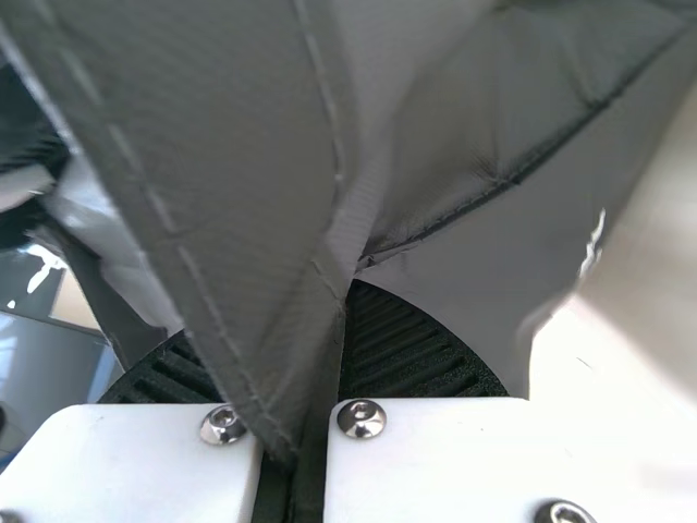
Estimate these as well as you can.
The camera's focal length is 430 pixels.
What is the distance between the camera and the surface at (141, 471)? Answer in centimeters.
That's 6.0 cm.
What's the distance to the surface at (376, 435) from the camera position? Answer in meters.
It's roughly 0.064 m from the lens.
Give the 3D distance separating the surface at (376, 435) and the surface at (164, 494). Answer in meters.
About 0.030 m.
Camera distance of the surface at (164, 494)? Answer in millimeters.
Depth: 58 mm.
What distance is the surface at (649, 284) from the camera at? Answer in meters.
Close to 0.274 m.
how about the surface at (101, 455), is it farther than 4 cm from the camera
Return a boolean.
true
